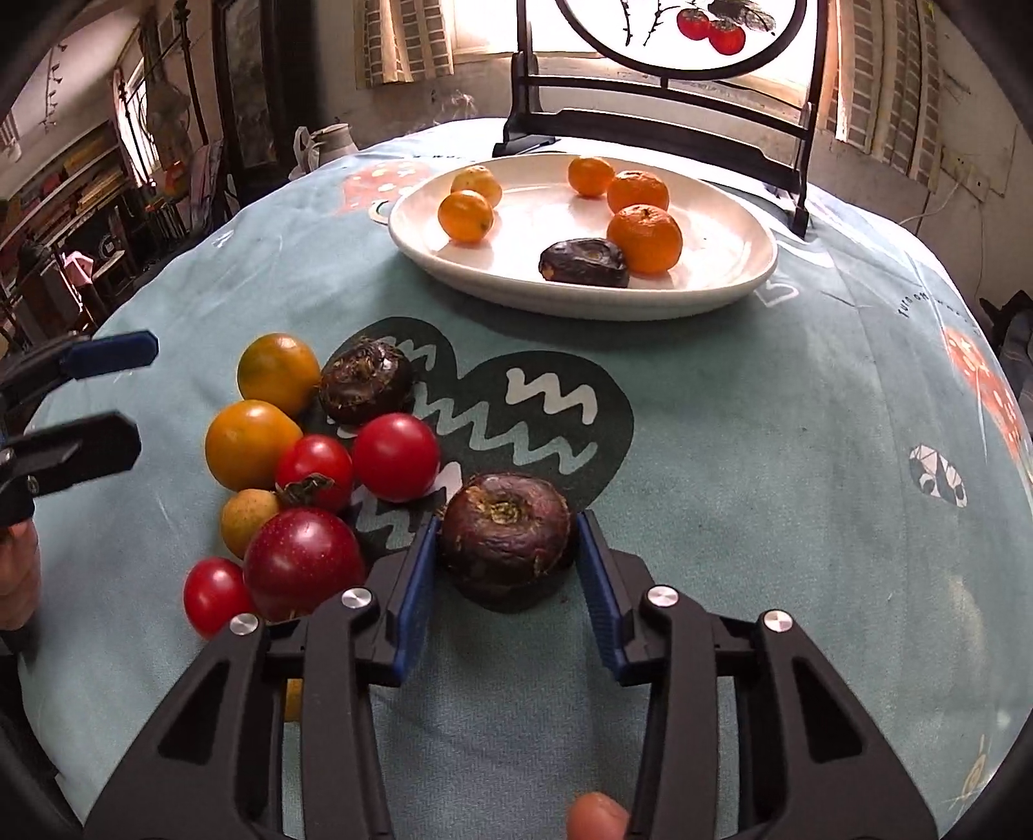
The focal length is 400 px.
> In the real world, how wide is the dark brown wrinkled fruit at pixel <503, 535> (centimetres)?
3.6 centimetres
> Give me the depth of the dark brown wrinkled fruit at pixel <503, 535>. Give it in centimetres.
10.4 centimetres
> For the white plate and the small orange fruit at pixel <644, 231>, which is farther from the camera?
the white plate
